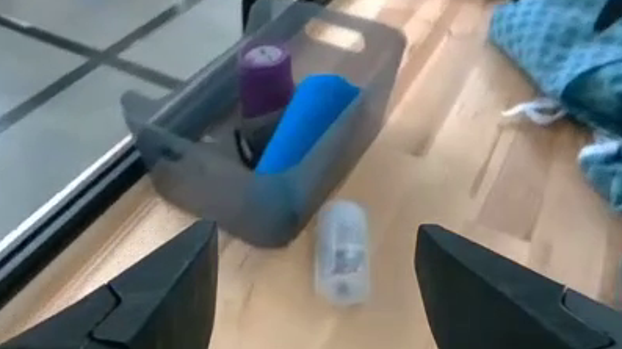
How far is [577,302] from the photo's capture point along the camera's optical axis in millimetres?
74

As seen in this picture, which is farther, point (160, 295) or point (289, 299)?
point (289, 299)

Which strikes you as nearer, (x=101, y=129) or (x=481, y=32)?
(x=481, y=32)

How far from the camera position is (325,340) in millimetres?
301

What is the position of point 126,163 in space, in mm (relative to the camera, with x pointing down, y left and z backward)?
(-8, 142, -380)

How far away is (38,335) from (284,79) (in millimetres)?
379

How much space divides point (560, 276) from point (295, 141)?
0.193m

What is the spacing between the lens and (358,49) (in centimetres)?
43.1

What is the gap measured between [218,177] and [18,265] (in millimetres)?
143

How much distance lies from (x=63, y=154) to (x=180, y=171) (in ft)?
5.004

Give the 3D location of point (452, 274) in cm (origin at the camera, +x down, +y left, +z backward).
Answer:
(1.8, -2.5, -9.3)

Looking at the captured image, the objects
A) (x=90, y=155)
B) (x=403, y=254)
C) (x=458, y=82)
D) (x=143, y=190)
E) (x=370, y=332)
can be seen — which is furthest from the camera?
(x=90, y=155)

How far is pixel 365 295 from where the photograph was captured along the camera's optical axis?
31.8 centimetres

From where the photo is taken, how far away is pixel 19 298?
0.308 metres

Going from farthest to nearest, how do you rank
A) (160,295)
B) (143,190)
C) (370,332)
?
(143,190)
(370,332)
(160,295)

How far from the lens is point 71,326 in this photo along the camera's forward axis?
0.061 m

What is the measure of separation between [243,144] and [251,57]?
0.083m

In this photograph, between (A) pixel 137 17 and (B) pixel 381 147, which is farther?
(A) pixel 137 17

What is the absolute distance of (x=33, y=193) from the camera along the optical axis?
1520 millimetres

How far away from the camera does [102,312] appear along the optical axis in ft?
0.213

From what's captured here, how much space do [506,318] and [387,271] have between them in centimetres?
26.5

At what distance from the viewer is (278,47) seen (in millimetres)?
434

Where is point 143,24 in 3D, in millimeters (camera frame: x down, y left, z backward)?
(-708, 789, -2319)
